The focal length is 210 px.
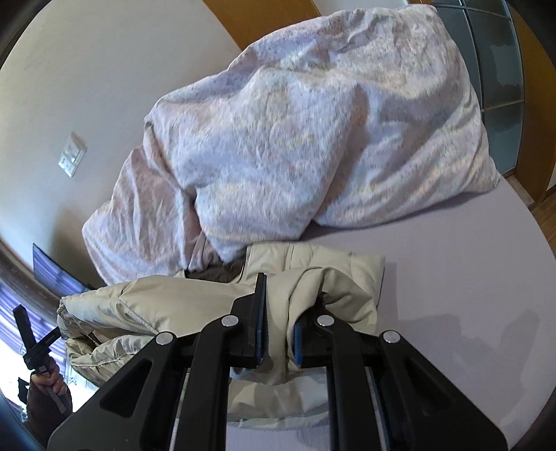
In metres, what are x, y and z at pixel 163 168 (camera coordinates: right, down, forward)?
(-0.225, -0.114, 0.371)

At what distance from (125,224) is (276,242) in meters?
0.384

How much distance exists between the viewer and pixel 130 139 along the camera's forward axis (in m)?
0.409

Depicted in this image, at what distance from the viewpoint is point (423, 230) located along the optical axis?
262mm

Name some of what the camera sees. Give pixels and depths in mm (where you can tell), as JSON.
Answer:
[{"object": "pillow", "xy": [330, 132], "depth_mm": 236}, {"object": "jacket", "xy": [156, 305]}]

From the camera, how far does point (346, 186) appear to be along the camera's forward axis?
0.960 feet

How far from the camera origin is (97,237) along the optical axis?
0.501 meters

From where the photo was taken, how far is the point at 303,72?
223mm

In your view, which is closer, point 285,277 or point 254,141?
point 285,277

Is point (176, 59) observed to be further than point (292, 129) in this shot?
Yes

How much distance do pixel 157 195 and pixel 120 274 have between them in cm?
35.1

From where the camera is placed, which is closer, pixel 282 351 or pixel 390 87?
pixel 282 351

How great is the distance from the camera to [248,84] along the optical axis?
0.831 feet

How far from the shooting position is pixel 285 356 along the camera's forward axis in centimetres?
8.2

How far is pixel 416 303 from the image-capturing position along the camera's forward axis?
212mm

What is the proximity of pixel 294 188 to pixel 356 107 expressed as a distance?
0.140 m

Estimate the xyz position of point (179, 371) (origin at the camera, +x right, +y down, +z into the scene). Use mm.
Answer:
(-35, 53, 58)

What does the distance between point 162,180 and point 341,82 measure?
1.241ft
